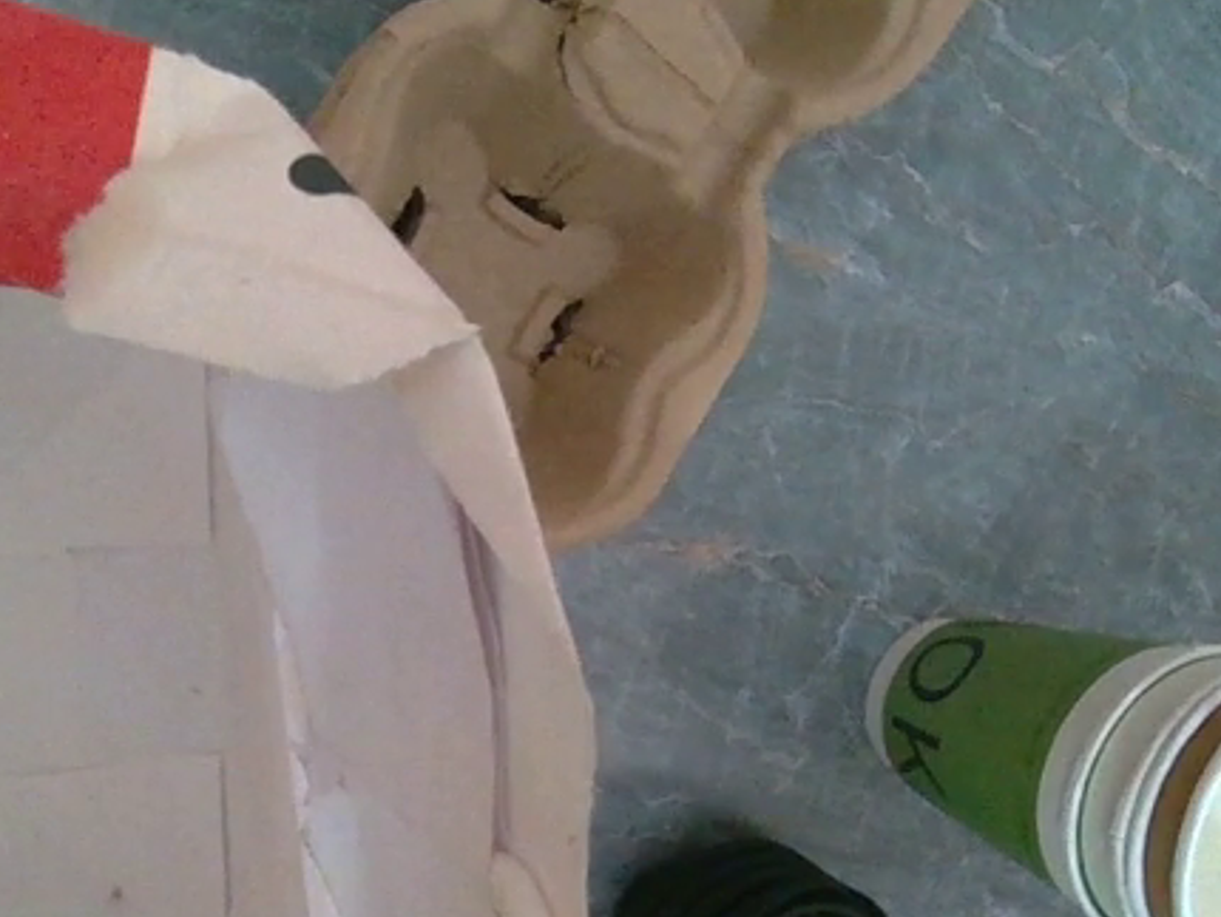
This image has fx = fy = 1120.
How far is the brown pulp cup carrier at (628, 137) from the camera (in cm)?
23.7
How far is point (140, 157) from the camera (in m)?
0.075
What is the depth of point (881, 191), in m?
0.362
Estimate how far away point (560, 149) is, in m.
0.249
